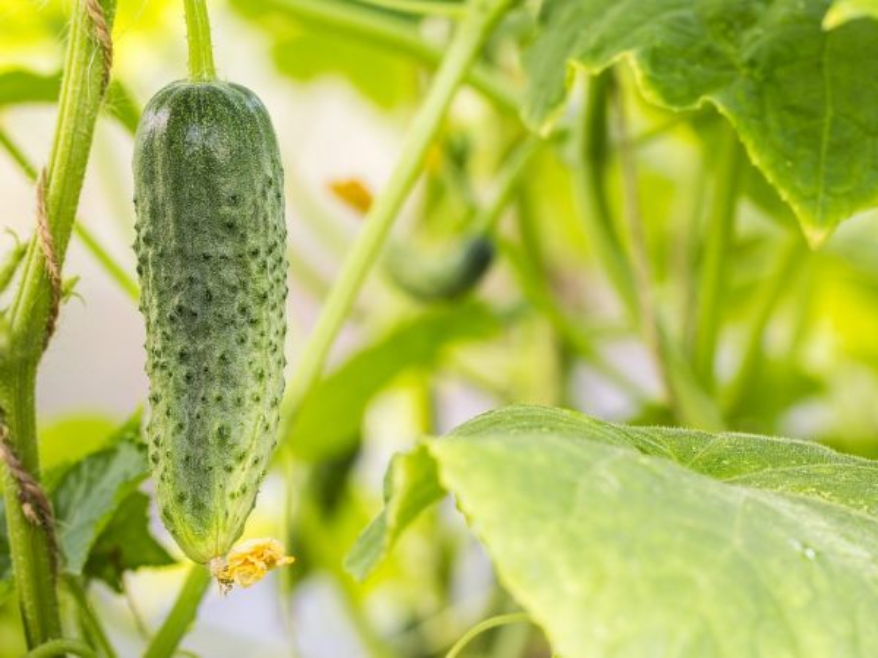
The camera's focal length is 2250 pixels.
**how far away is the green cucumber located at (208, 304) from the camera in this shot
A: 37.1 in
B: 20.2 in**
B

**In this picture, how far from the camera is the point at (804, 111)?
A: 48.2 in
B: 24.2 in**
B

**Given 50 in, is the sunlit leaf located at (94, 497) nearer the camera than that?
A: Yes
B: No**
A

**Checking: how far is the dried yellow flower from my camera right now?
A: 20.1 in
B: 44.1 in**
A

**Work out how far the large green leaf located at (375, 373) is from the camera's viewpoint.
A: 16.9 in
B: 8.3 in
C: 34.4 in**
C

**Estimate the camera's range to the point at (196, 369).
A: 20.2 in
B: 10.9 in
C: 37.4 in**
A

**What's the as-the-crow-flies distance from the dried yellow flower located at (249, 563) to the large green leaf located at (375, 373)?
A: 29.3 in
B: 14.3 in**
B

